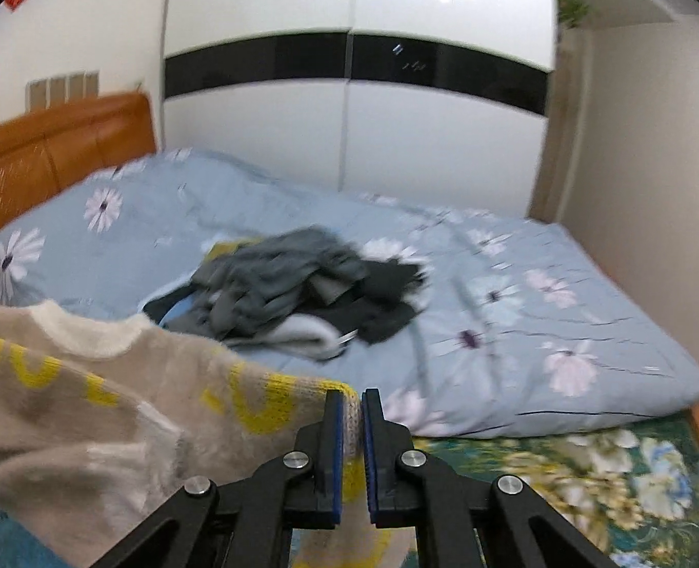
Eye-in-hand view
Q1. Tell me the distance from the viewpoint to the quilt at (529, 334). I need it in mm.
A1. about 532 mm

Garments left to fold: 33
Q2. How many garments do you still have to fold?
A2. 33 garments.

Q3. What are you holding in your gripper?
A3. A beige and yellow knitted sweater.

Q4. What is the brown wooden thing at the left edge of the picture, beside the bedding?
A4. It is the headboard of a bed.

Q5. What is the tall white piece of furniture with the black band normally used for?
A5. It is normally used for storing clothes and other belongings.

